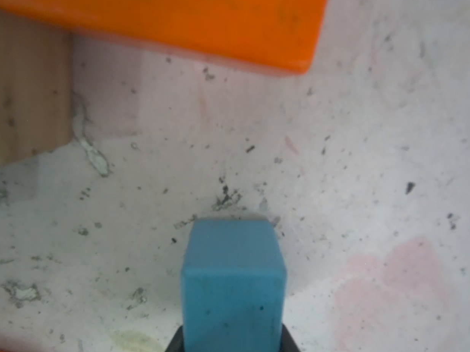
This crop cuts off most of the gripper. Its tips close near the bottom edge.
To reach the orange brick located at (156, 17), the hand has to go left.
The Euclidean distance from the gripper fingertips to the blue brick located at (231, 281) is 1.6 in.
